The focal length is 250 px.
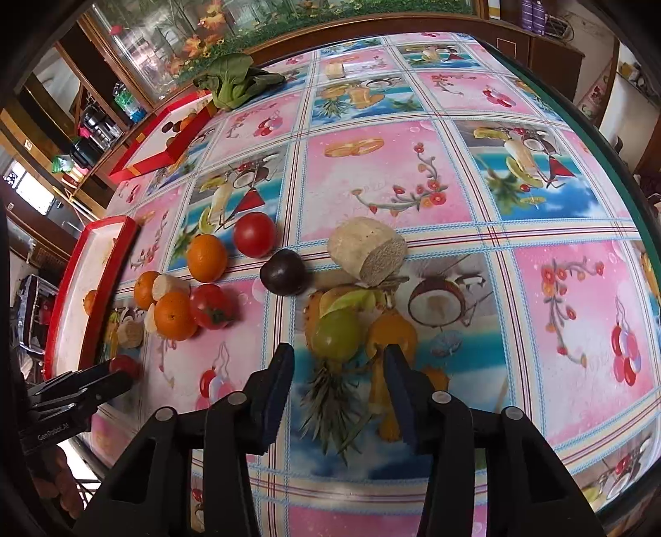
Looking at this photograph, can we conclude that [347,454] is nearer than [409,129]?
Yes

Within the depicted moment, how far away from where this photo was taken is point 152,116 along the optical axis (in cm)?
90.1

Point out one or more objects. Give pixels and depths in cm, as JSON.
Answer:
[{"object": "green grape", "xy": [337, 332], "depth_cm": 12.5}, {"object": "plum", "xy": [284, 272], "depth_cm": 14.6}]

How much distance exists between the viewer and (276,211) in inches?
7.75

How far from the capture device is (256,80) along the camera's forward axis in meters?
0.28

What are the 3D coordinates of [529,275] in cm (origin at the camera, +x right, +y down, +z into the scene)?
(12.1, -0.5, 12.7)

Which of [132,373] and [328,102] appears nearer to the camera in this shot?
[132,373]

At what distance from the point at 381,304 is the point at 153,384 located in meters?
0.20

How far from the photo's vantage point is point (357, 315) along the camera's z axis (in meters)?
0.15

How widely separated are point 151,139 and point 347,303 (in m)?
0.63

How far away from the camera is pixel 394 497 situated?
3.76 inches

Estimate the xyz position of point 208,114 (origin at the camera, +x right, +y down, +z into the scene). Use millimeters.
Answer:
(-232, -305, 338)

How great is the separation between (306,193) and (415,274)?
110 millimetres

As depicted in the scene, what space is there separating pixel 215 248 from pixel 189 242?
7.6 cm

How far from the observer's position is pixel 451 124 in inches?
7.55

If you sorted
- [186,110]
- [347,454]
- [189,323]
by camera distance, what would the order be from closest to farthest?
1. [347,454]
2. [189,323]
3. [186,110]

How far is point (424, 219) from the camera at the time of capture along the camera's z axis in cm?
16.0

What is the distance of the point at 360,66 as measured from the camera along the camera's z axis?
0.29m
